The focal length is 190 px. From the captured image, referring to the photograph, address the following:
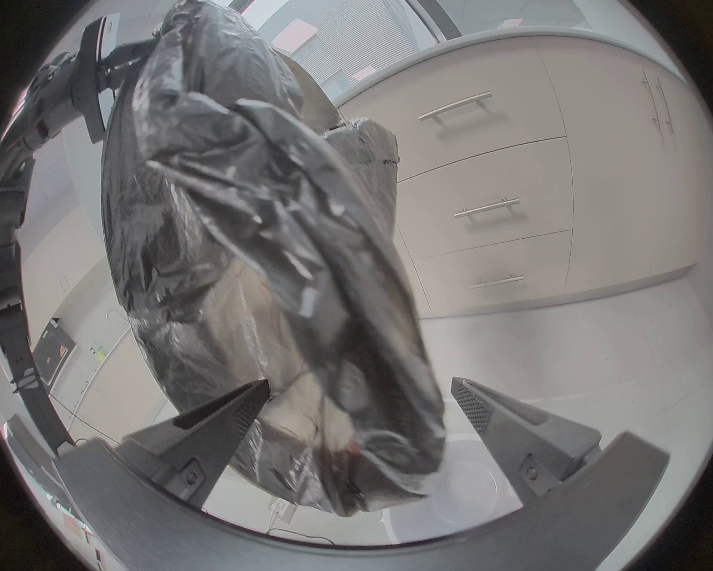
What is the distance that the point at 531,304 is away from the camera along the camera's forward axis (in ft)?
1.726

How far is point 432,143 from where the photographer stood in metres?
0.334

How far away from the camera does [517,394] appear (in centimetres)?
39.0

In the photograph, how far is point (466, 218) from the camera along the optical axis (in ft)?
1.355

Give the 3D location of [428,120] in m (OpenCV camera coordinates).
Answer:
(0.149, -0.337, 0.303)

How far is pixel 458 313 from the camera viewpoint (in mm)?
703

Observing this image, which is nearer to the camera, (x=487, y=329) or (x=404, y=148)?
(x=404, y=148)

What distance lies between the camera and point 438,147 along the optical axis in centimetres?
33.5

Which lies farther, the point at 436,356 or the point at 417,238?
the point at 436,356

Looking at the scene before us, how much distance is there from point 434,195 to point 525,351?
0.547 meters

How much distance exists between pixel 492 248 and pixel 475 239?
0.054 meters

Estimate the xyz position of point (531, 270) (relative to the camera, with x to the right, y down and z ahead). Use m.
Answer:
(0.486, -0.041, 0.417)

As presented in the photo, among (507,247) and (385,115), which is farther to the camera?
(507,247)

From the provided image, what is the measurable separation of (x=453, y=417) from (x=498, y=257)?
459 mm

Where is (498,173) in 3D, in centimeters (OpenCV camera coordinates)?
(30.5, -23.9, 31.6)

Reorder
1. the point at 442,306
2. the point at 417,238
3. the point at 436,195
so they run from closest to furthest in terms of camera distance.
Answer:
the point at 436,195 < the point at 417,238 < the point at 442,306

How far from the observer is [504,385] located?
1.423 ft

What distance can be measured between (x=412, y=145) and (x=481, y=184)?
0.175 meters

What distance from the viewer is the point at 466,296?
1.850 ft

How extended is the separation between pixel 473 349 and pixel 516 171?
1.780ft

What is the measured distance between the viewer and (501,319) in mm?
594

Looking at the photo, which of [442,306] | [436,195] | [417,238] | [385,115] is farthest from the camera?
[442,306]

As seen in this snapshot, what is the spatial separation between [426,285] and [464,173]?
0.350m
